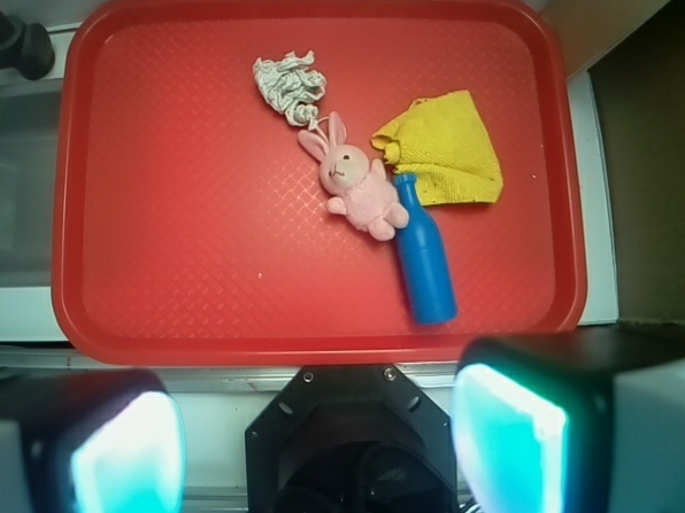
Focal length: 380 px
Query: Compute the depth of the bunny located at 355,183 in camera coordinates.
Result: 270 mm
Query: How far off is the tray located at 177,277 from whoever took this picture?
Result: 286 mm
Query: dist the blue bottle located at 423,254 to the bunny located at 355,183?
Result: 69 mm
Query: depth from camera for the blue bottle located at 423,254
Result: 271 mm
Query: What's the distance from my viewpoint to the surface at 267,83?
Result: 281 mm
